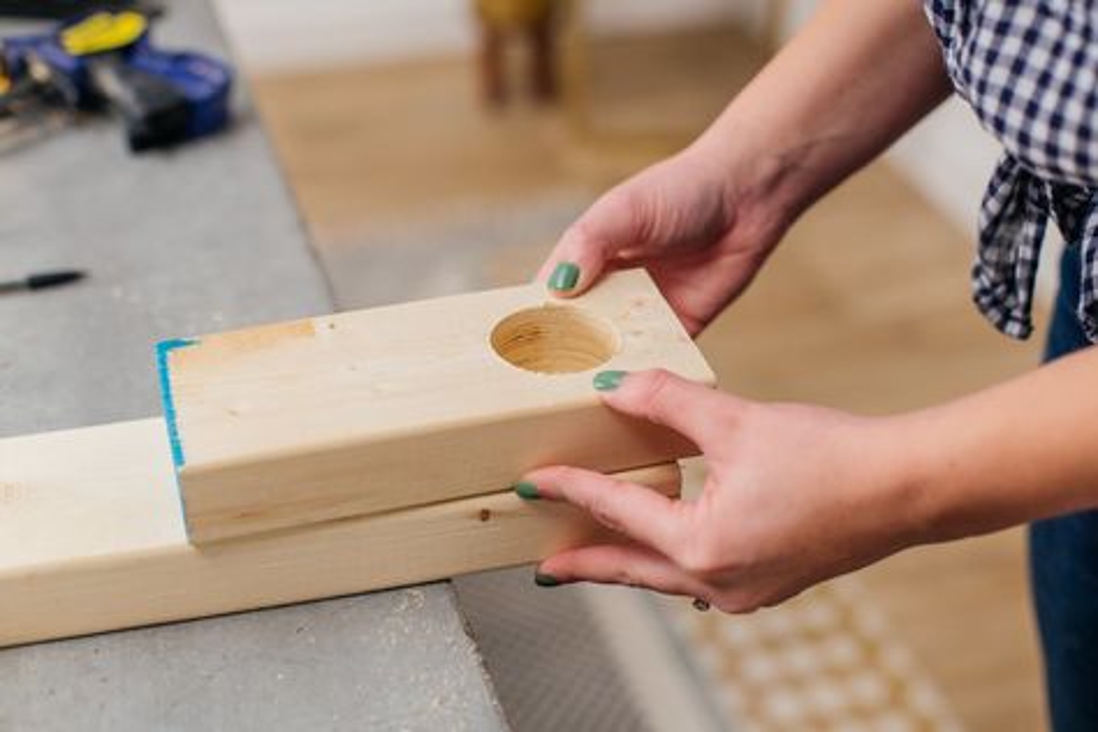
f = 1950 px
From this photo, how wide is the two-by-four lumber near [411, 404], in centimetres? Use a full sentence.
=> The span of the two-by-four lumber near [411, 404] from edge to edge is 8.5 cm.
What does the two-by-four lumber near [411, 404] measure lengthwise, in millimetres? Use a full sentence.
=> The actual length of the two-by-four lumber near [411, 404] is close to 230 mm.
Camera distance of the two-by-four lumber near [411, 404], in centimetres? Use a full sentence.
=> The range from the camera to the two-by-four lumber near [411, 404] is 83.3 cm.
